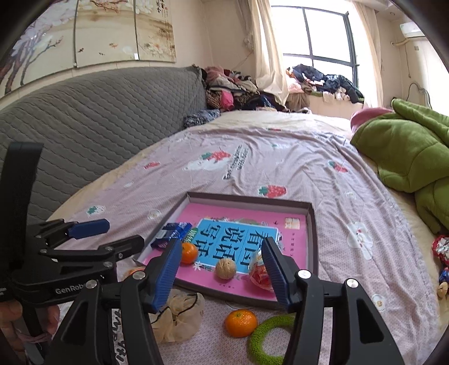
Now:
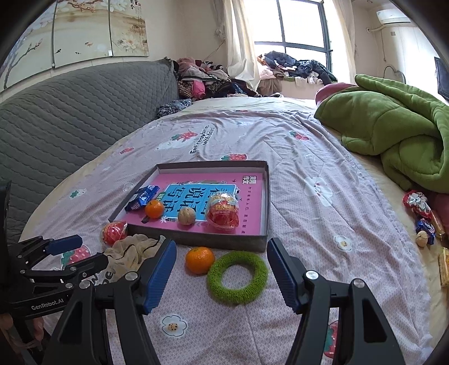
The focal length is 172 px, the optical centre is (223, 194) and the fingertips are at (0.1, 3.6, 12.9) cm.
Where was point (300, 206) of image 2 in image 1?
[343, 259]
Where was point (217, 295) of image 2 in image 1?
[258, 361]
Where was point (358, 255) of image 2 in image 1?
[388, 313]
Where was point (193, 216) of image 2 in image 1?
[234, 271]
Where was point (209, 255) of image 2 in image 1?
[252, 320]
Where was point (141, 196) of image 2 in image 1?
[171, 237]
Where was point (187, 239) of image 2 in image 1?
[226, 296]
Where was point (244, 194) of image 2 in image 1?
[287, 243]
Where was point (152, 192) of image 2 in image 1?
[184, 230]
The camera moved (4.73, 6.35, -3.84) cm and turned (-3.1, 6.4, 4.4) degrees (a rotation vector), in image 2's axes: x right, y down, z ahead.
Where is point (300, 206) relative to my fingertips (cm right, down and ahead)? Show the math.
In image 1: (343, 259)
Lens distortion: too large to triangulate
Depth by eye ≈ 29.9 cm
Right of the camera ≈ 14.5 cm
Down from the camera ≈ 2.2 cm
Offset = (right, down, depth) − fingertips = (14.5, 2.2, 29.9) − (0.1, 3.6, 12.9) = (14.4, -1.4, 17.0) cm
Would the fingertips close on that exact spot? no
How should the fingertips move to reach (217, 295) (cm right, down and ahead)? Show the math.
In image 1: (258, 361)
Lens distortion: too large to triangulate
Depth by eye ≈ 17.6 cm
Right of the camera ≈ -0.7 cm
Down from the camera ≈ 11.7 cm
Offset = (right, down, depth) − fingertips = (-0.7, 11.7, 17.6) − (0.1, 3.6, 12.9) = (-0.8, 8.1, 4.7) cm
Would the fingertips close on that exact spot? no
